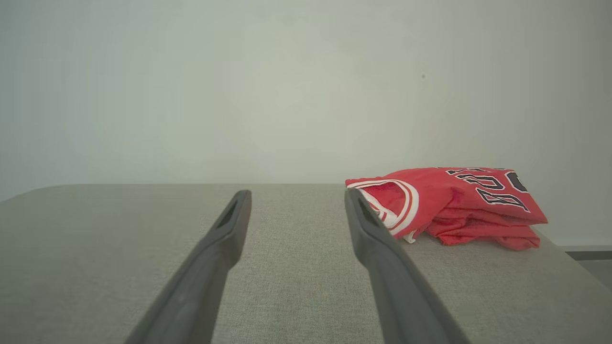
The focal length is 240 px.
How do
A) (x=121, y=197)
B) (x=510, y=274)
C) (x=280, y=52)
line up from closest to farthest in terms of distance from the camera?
(x=510, y=274) < (x=121, y=197) < (x=280, y=52)

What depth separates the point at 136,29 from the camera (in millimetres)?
539

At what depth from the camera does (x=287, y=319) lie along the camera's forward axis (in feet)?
0.71

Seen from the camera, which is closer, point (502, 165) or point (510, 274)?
point (510, 274)

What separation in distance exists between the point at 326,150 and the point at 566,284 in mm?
500

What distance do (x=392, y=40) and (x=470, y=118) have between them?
0.27m

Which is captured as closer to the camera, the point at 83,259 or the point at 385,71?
the point at 83,259

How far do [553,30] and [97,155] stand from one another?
1.21m

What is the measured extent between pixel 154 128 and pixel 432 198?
2.245ft

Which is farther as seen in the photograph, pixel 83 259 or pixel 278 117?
pixel 278 117

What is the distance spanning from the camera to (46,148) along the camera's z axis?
66.8 cm

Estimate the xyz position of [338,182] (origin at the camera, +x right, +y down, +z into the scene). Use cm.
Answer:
(9.1, -2.1, 66.6)

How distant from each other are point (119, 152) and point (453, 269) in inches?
32.84

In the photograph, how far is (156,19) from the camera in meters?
0.53

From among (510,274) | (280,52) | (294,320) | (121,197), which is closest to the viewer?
(294,320)

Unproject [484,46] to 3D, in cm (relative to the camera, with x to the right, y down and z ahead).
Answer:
(40.3, -32.4, 51.4)

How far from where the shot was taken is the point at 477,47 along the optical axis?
51.6 cm

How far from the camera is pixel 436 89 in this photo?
55.7 centimetres

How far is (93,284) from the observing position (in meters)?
0.24

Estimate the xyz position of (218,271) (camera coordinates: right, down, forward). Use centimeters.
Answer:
(-2.7, 2.6, 7.3)

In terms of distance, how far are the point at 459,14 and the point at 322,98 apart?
34.2 centimetres

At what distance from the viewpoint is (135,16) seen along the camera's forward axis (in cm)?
52.9

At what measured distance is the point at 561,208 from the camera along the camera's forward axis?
0.66 metres
